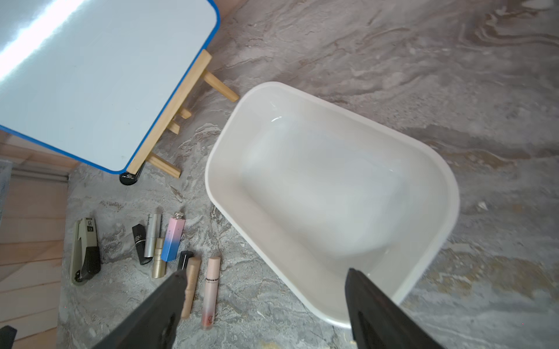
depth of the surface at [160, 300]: 72 mm
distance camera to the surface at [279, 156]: 290 mm
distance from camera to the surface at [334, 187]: 247 mm
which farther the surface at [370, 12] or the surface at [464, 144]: the surface at [370, 12]
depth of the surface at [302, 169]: 271 mm
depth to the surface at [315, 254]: 245 mm
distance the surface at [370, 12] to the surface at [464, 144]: 205 mm
